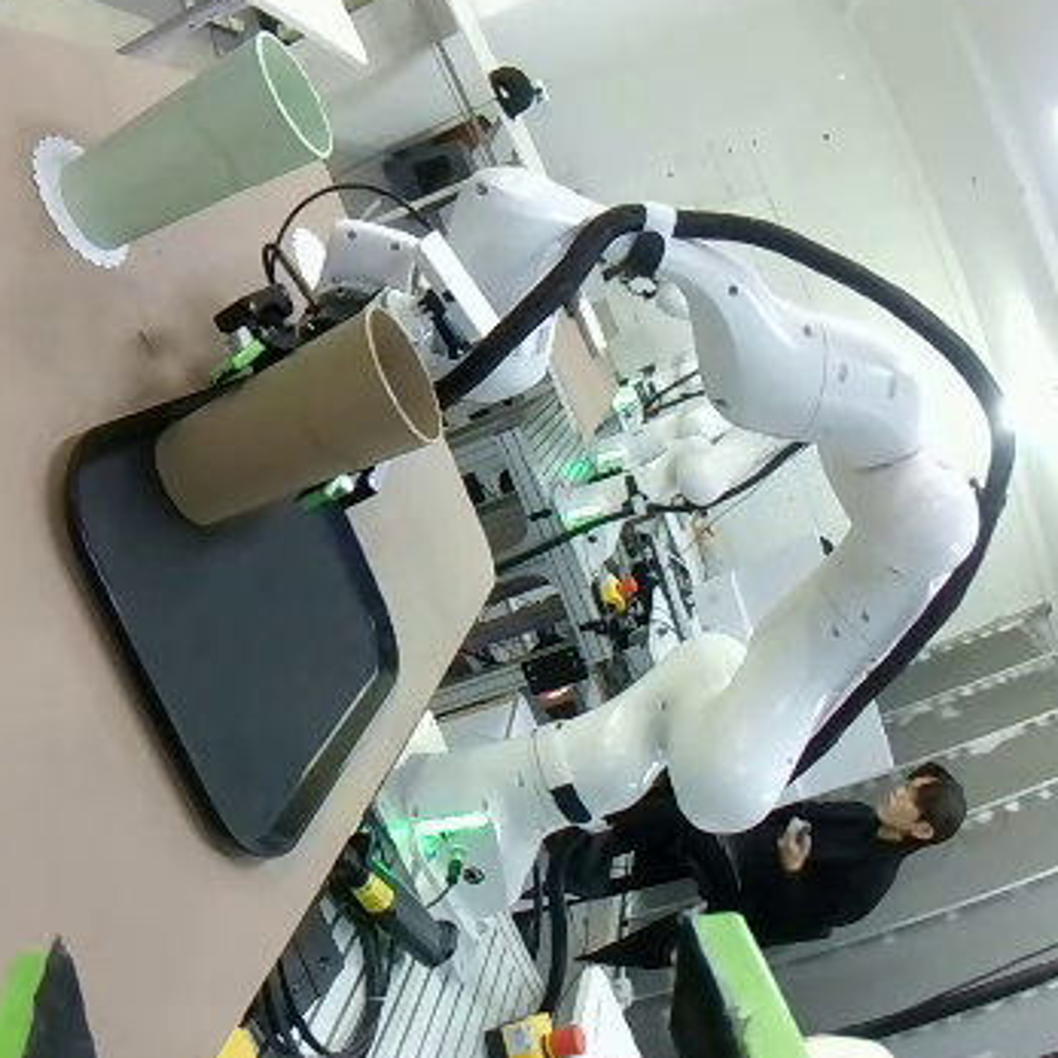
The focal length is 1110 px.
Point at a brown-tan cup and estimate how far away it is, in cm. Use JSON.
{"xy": [349, 400], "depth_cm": 60.2}
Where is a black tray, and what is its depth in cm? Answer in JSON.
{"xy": [254, 626], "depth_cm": 69.3}
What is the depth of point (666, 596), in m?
2.957
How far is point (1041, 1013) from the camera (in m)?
3.151
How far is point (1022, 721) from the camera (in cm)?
481.8
